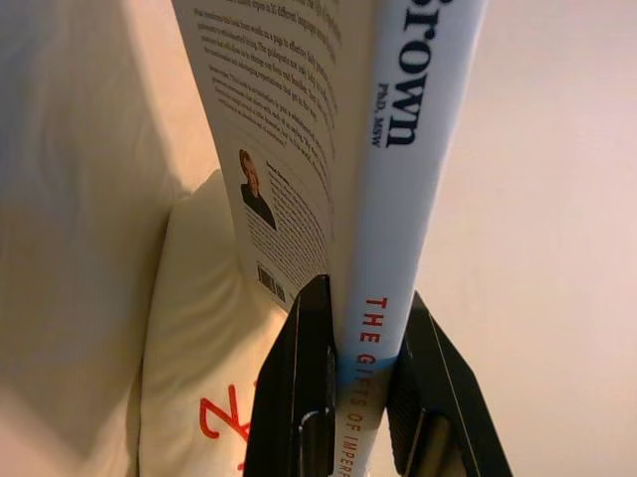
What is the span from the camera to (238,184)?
0.538 ft

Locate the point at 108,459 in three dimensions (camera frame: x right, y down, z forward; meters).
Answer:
(-0.099, 0.106, 0.189)

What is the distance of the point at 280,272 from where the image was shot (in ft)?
0.57

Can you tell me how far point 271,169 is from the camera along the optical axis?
0.435 ft

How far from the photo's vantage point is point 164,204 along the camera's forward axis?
0.23m

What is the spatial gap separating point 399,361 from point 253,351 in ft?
0.56

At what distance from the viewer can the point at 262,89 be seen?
112 mm

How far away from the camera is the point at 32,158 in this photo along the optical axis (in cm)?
15.4

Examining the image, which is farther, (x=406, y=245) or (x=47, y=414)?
(x=47, y=414)

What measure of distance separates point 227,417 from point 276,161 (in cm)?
16.6

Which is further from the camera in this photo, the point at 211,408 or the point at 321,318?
the point at 211,408

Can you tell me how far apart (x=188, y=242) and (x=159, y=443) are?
0.11 metres

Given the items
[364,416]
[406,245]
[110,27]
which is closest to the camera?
[406,245]

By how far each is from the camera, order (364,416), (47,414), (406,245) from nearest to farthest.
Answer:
(406,245)
(364,416)
(47,414)

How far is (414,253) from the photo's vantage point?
6.2cm

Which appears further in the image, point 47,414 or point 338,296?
point 47,414

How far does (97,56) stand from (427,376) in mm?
200

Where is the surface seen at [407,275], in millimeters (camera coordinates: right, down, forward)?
(14, 7, 64)

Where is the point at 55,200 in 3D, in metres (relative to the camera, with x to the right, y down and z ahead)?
(-0.106, -0.013, 0.162)

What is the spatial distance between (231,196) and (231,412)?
12.8 cm

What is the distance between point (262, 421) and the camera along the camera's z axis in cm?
6.3

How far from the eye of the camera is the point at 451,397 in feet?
0.22

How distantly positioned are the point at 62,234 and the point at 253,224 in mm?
77
